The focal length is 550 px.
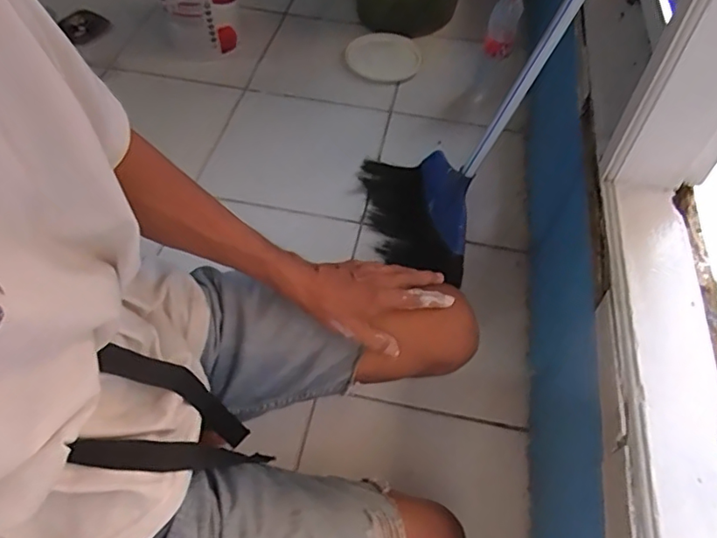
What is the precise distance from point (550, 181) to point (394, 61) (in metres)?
0.493

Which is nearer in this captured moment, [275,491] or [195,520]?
[195,520]

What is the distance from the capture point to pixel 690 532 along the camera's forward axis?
43.6 cm

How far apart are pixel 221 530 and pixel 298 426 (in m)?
0.299

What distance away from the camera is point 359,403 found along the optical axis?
796mm

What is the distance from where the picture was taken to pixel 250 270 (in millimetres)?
523

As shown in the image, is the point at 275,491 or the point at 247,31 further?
the point at 247,31

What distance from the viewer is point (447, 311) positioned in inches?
23.77

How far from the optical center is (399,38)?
1378mm

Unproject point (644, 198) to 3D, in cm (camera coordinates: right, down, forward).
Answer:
(34.2, -8.5, 65.9)

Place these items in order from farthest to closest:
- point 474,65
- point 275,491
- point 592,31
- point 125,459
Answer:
point 474,65 > point 592,31 > point 275,491 > point 125,459

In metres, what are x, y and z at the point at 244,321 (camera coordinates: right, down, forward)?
(-0.117, 0.054, 0.566)

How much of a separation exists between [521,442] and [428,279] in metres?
0.308

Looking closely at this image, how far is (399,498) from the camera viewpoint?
602mm

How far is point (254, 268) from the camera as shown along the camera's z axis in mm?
521

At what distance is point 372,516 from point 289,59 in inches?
43.25

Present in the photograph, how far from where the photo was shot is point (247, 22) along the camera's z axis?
1.395 m

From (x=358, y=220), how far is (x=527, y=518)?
56.3 centimetres

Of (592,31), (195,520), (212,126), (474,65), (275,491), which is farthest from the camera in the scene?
(474,65)

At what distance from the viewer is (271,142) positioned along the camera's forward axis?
1.188 m

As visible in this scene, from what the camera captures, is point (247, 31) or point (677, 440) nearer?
point (677, 440)

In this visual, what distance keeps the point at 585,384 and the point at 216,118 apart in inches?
37.44

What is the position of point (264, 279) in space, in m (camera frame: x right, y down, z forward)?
(-0.090, 0.010, 0.529)
